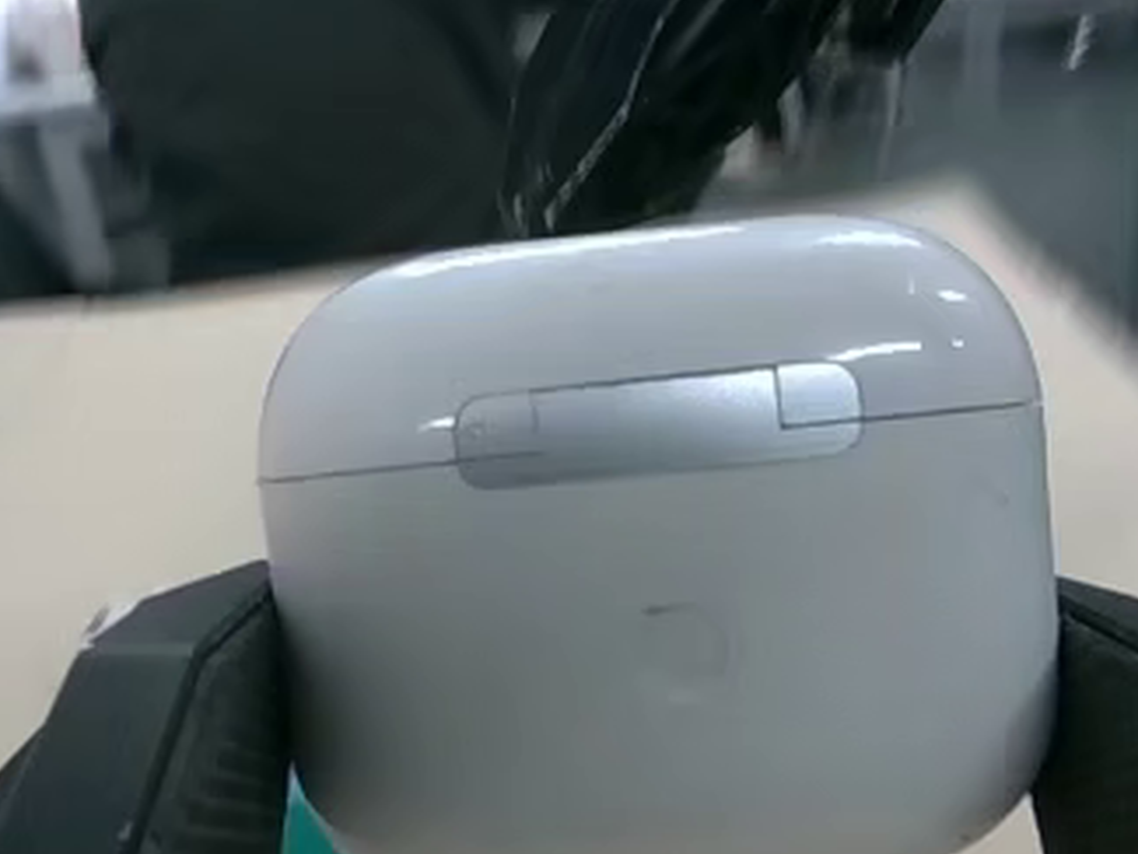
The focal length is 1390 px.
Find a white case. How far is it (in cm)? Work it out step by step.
Pixel: (663, 554)
Edges: (280, 603), (1050, 526)
Size in pixels = sqrt((1050 - 280)**2 + (603 - 526)**2) = 774 px
Real size ~ 5.1 cm
Distance = focal length * real size / size in pixels = 1390 * 5.1 / 774 = 9.2 cm
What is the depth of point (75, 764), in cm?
7.0
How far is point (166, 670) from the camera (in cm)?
8.1
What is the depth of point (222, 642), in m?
0.09
